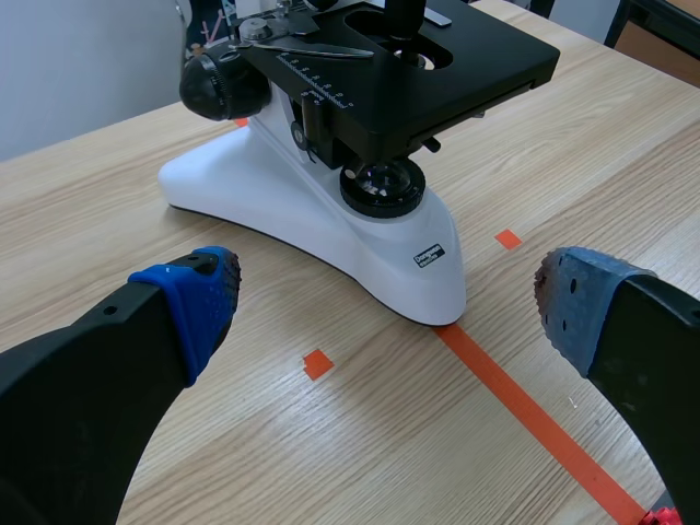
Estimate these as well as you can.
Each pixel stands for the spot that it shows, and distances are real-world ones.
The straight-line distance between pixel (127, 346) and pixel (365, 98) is seventeen centimetres.
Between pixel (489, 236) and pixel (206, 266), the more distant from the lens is pixel (489, 236).
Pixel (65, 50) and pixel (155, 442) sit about one hundred twenty-one centimetres from each other.
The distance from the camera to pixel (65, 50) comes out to one hundred eight centimetres.
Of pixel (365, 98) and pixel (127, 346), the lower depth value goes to pixel (127, 346).
